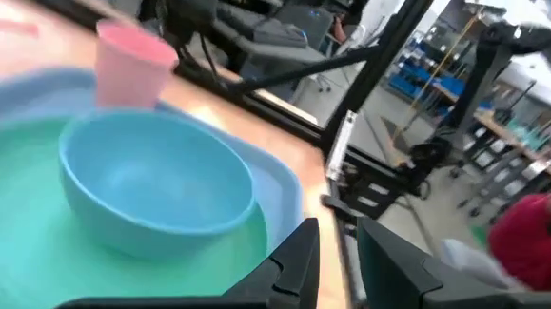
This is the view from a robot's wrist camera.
viewer distance to the pink cup - 13.0 inches
TCP lateral offset to the pink cup - 7.6 inches left
